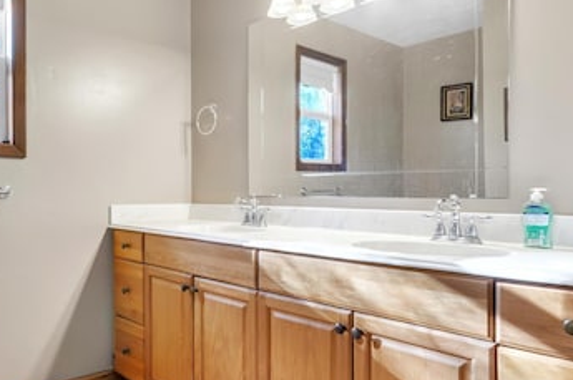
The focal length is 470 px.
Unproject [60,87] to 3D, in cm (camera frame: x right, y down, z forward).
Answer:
(-111, -51, 213)

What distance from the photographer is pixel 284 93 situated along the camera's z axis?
7.61ft

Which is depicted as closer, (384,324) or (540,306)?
(540,306)

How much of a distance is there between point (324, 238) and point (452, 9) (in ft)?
3.12

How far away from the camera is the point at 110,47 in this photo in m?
2.34

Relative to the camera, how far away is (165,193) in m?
2.60

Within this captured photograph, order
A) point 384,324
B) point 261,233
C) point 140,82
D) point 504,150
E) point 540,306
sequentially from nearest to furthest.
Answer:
point 540,306 < point 384,324 < point 504,150 < point 261,233 < point 140,82

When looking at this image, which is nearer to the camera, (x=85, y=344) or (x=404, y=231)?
(x=404, y=231)

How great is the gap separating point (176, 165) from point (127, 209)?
423 millimetres

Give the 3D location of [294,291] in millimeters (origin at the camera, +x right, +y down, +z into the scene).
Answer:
(16, 326, 1530)

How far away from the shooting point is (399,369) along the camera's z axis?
1296mm

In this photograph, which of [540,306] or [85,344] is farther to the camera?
[85,344]

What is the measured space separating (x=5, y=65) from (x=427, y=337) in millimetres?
2033

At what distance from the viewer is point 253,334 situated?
5.39ft

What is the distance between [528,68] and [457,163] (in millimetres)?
368

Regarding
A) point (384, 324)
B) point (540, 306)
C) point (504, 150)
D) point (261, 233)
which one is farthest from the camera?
point (261, 233)

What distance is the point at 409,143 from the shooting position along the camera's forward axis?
1.95 m

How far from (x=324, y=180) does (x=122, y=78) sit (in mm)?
1198

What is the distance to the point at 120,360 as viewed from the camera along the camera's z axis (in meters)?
2.29

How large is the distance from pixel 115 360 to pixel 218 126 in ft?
4.55

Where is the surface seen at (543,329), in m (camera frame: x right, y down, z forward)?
(0.52, 0.29, 1.08)

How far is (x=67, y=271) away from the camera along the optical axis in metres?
2.16

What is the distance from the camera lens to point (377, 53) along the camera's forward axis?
2.04 meters
